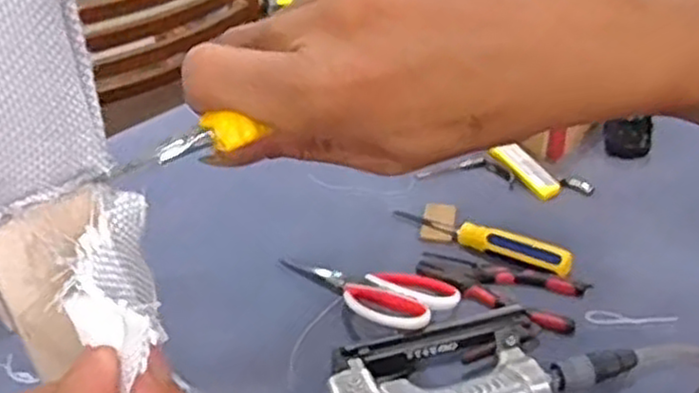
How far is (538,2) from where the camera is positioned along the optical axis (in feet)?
0.808

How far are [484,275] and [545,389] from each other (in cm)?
15.7

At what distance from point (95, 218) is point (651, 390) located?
53.5 cm

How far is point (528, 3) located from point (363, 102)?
0.068 m

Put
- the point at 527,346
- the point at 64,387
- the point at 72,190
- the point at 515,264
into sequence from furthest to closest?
the point at 515,264
the point at 527,346
the point at 72,190
the point at 64,387

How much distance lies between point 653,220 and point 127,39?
114.6 centimetres

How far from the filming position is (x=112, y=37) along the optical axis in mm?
1504

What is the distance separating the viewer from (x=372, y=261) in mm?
804

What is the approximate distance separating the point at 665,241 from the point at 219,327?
46.2cm

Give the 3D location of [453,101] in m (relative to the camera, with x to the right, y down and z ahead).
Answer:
(0.033, -0.030, 0.232)

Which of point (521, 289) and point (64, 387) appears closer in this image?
point (64, 387)

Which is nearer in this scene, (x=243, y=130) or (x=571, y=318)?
(x=243, y=130)

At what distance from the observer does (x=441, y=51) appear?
0.228 meters

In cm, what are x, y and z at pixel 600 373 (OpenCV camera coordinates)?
(20.5, 14.4, 60.3)

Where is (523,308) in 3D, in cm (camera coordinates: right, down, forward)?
(15.9, 10.2, 67.3)

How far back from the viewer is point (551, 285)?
0.704 meters

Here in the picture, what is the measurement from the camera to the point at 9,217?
212mm

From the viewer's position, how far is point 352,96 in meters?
0.223

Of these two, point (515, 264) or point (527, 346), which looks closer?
point (527, 346)

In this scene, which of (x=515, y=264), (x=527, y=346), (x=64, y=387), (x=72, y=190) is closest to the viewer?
(x=64, y=387)

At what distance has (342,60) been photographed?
0.728 ft

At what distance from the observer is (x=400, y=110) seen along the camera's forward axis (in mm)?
231

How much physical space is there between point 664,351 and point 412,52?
1.680 feet
